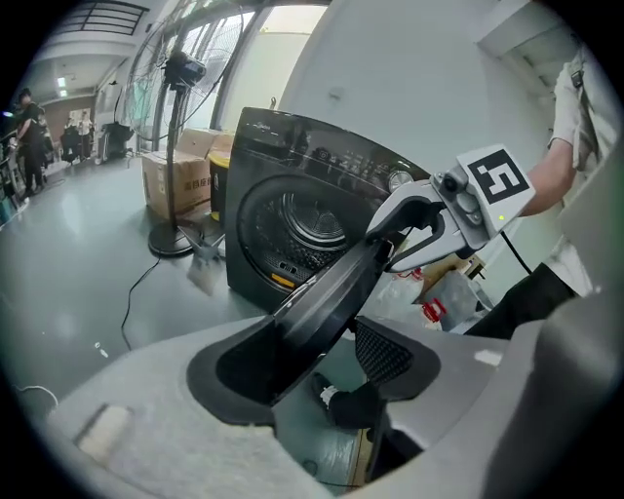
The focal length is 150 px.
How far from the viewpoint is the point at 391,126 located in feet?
0.851

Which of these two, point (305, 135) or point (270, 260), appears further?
point (270, 260)

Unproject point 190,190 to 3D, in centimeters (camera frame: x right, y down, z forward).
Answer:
(-100.1, -46.2, 96.1)

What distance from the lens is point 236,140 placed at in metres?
0.360

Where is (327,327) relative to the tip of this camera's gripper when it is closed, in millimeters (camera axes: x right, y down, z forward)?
(2, 4, -13)

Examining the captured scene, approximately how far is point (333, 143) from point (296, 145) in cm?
9.3

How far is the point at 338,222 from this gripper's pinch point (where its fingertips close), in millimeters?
339

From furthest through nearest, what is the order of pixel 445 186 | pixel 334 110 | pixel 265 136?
pixel 265 136, pixel 334 110, pixel 445 186

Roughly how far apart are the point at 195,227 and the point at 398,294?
55.78 inches

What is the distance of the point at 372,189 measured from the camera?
1.099 ft

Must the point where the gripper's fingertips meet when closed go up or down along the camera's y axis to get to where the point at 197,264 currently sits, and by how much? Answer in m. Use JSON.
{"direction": "down", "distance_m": 0.060}

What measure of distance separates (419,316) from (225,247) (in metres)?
0.968

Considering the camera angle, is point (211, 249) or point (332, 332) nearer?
point (332, 332)

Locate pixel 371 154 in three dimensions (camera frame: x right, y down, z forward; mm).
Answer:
(138, -215, 297)

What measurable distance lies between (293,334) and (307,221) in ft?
1.278

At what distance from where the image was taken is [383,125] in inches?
10.35

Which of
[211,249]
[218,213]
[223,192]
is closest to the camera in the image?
[211,249]

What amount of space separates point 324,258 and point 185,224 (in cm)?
114.9

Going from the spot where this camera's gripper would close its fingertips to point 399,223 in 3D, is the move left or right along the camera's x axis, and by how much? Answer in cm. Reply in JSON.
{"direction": "right", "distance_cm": 11.4}

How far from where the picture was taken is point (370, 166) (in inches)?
12.20

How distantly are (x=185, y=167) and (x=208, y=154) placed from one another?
22.8 cm

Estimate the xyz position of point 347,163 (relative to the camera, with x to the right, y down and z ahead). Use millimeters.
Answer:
(83, -200, 319)

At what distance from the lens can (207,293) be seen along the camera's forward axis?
2.277ft

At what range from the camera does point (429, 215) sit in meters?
0.172

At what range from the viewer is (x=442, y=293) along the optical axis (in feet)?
3.226

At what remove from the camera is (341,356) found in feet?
2.191

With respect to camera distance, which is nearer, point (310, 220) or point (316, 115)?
point (316, 115)
